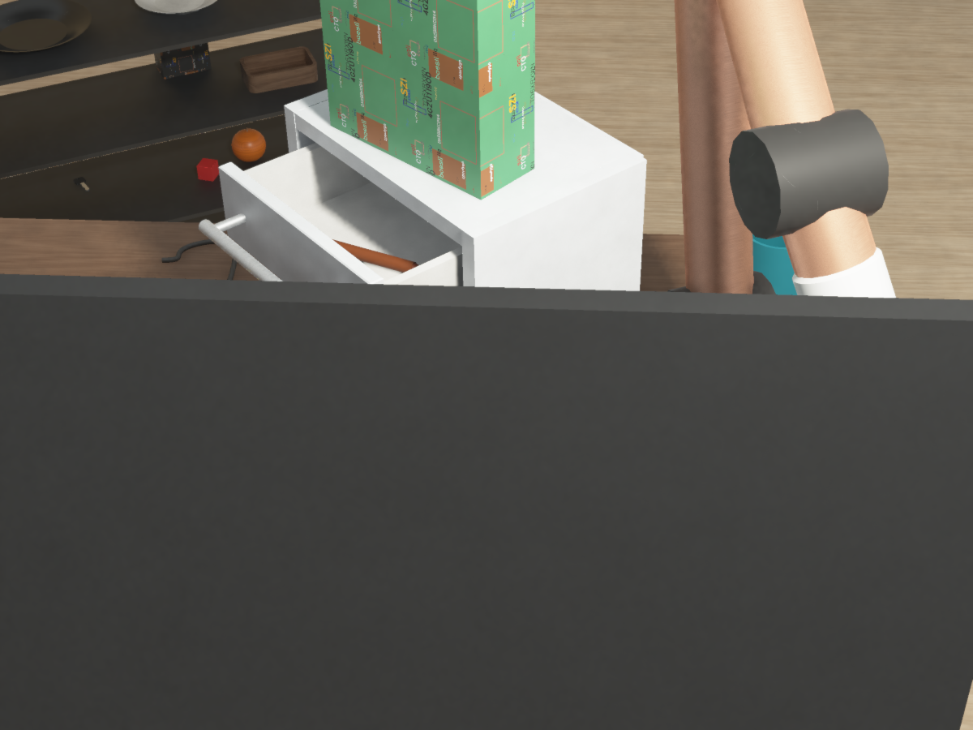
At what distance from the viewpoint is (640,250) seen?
1.303 m

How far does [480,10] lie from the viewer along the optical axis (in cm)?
111.6

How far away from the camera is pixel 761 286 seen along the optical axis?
1479 millimetres

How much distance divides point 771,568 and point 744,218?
0.289 meters

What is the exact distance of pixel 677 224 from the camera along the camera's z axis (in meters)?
3.352

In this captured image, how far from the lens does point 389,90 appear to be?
1224 mm

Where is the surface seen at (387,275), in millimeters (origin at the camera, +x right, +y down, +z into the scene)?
(-79, -71, 1278)

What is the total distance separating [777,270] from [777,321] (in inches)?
29.41

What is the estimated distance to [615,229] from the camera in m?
1.269

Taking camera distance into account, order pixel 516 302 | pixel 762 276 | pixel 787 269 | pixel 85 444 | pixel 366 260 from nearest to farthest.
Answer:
pixel 516 302, pixel 85 444, pixel 366 260, pixel 762 276, pixel 787 269

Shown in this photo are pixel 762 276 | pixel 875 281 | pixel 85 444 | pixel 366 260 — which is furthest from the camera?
pixel 762 276

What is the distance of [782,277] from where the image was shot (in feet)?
5.415

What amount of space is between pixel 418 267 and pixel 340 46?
18.9 centimetres

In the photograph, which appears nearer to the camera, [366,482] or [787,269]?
[366,482]

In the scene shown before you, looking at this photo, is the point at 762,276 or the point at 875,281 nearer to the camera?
the point at 875,281

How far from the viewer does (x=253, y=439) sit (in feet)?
3.267

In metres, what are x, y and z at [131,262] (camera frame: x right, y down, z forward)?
(-0.390, -0.113, 1.775)

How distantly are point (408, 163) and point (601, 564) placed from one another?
0.377 metres

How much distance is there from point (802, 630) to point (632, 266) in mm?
360

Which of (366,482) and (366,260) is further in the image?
(366,260)

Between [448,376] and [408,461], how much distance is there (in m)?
0.074

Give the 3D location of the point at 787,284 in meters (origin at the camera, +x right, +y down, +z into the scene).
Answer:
(0.309, -0.083, 1.656)

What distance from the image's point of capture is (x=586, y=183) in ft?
4.022
